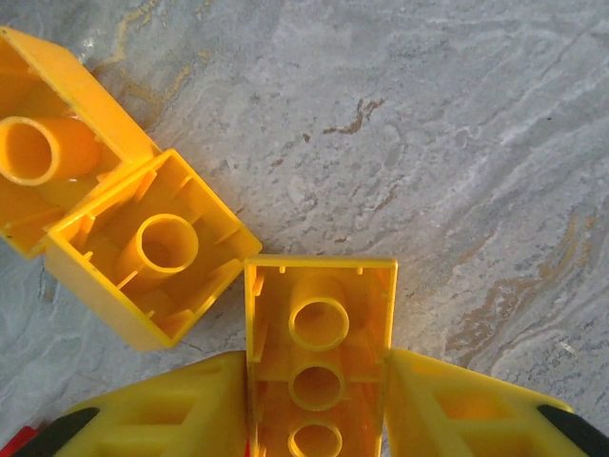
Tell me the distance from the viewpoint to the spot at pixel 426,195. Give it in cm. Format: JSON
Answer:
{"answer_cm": 9.7}
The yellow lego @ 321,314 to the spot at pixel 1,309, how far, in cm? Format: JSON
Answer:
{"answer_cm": 9.1}
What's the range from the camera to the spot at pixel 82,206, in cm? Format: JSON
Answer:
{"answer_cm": 7.4}
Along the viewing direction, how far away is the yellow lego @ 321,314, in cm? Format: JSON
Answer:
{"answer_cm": 8.7}
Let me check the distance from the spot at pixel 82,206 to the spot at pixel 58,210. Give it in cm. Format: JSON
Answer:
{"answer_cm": 1.8}
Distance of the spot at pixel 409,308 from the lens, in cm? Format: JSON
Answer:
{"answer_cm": 10.5}
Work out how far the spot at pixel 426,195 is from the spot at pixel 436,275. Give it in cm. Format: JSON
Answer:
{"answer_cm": 2.3}
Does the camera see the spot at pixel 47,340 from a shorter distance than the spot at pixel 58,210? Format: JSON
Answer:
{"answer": false}
